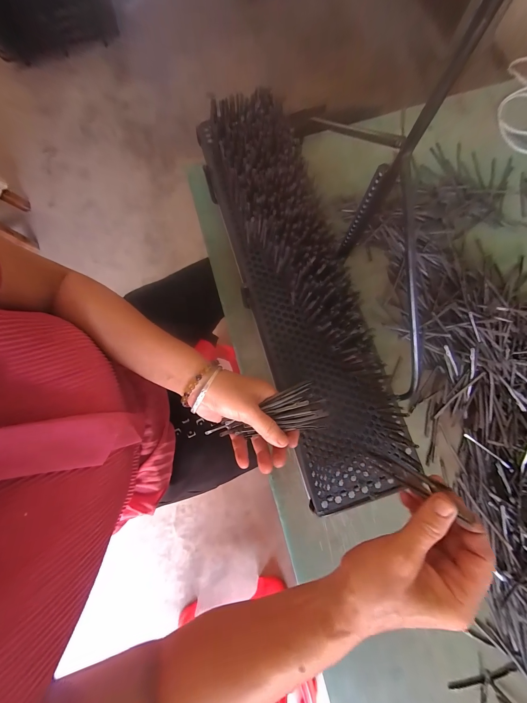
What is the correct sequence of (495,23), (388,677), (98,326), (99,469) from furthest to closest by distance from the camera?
(495,23) > (388,677) > (98,326) > (99,469)

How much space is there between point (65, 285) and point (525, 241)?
2.360ft

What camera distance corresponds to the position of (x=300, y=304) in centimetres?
34.6

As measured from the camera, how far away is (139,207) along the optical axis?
3.994ft

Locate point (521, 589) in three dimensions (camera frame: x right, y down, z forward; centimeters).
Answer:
(35.7, 32.7, 34.3)

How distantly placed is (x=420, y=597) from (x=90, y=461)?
28.0 centimetres

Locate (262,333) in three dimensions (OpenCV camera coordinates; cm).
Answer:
(-0.1, -2.4, 33.2)

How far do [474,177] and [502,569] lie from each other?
2.113ft

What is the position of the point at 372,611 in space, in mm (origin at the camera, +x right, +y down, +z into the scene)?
(81, 192, 184)

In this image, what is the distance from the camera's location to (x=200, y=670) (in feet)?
0.72

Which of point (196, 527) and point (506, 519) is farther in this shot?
point (196, 527)

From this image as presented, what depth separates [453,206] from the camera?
0.45m

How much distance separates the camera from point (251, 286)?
0.34 m

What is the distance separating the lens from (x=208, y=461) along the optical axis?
1.381 feet

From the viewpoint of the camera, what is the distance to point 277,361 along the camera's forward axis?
322 mm

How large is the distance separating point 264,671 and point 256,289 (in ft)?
1.22

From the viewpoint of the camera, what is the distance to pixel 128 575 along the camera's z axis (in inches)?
34.70

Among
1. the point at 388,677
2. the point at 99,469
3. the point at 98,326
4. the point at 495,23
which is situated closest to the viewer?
the point at 99,469

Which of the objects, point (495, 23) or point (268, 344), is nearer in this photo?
point (268, 344)

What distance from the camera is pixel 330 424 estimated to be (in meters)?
0.31

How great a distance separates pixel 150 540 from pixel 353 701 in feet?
2.76

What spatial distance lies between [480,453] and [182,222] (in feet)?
4.47

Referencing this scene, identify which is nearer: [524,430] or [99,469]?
[99,469]
